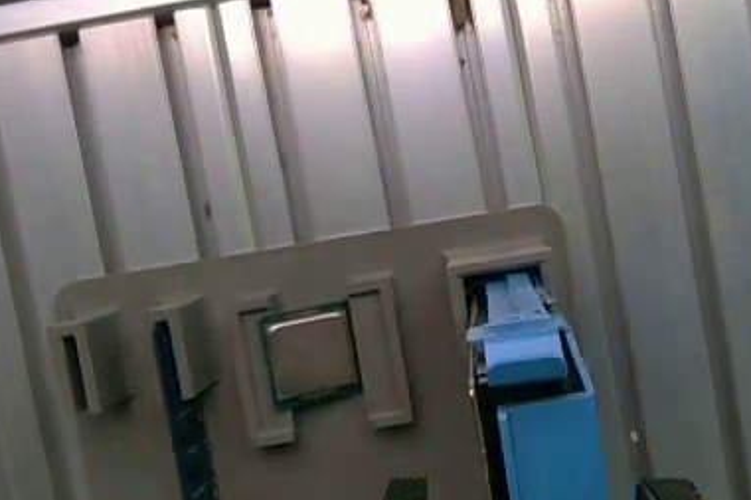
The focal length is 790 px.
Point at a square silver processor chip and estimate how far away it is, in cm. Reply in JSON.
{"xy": [307, 354], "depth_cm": 30.6}
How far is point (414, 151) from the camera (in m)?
0.322
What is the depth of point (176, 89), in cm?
32.4
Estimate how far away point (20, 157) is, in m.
0.321
